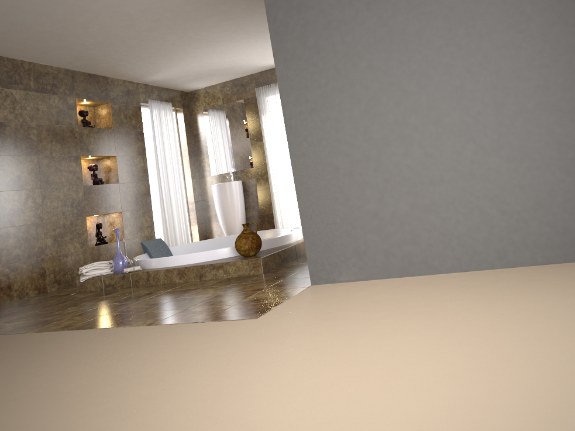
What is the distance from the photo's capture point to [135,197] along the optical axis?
6838 millimetres

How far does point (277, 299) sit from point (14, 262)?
3.39 metres

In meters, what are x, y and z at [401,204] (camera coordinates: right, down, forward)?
(0.67, -0.07, 3.05)

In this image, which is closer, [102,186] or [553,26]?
[553,26]

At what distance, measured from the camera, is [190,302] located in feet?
11.4

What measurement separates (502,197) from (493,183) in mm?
86

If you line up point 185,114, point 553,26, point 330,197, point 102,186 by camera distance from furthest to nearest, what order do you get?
point 185,114 > point 102,186 > point 330,197 > point 553,26

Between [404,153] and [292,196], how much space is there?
4.53m

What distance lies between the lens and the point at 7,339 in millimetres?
3309

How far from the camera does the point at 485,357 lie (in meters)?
1.66

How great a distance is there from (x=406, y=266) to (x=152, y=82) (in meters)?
5.36

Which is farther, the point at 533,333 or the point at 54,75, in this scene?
the point at 54,75

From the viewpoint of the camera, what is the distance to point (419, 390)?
1.51 metres

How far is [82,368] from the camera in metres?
2.35

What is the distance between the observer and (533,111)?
269cm

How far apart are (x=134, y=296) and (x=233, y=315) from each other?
5.32ft

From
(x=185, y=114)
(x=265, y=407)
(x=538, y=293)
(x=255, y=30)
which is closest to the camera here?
(x=265, y=407)

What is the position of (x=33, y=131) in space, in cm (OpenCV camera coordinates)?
(-278, -90, 544)

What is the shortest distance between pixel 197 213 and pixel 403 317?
20.1ft

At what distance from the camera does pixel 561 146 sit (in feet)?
8.73

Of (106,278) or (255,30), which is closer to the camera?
(106,278)

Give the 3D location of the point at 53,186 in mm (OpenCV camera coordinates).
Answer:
(-2590, -315, 5657)

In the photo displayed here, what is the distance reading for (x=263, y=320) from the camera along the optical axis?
2647 millimetres
